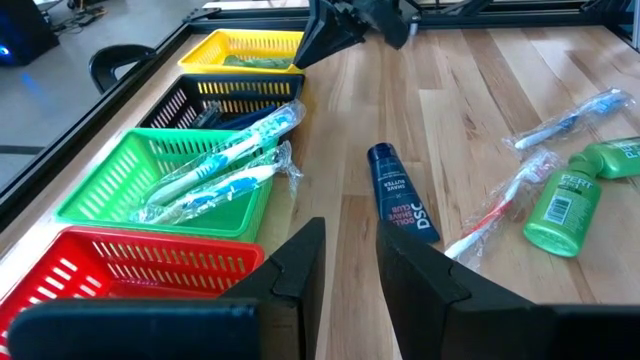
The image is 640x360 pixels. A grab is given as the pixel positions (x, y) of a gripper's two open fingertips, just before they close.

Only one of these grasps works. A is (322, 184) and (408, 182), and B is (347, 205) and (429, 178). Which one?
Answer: B

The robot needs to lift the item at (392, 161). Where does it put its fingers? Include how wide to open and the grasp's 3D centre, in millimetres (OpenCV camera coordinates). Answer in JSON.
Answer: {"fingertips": [[350, 193], [439, 192]], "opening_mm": 81, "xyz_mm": [66, 9, 298]}

